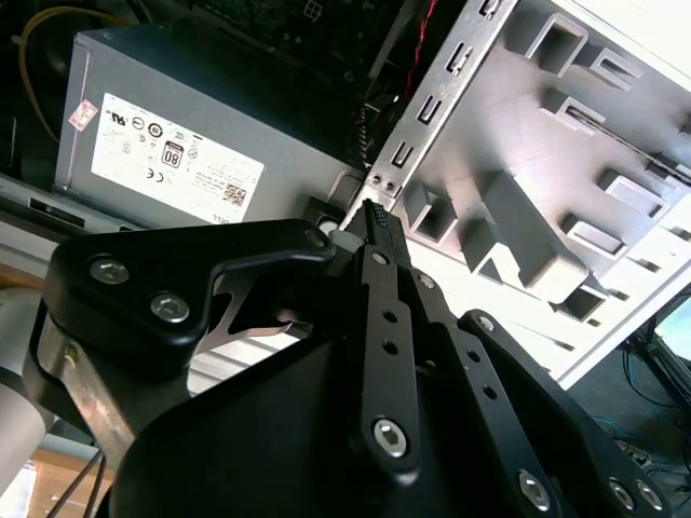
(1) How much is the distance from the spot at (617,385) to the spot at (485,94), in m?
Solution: roughly 1.705m
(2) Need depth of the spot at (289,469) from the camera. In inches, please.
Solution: roughly 2.4in
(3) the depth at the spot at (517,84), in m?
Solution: roughly 0.324m
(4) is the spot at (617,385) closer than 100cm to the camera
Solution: no
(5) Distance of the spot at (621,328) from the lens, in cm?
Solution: roughly 45.7cm
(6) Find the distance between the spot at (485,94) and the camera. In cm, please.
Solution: roughly 33.0cm
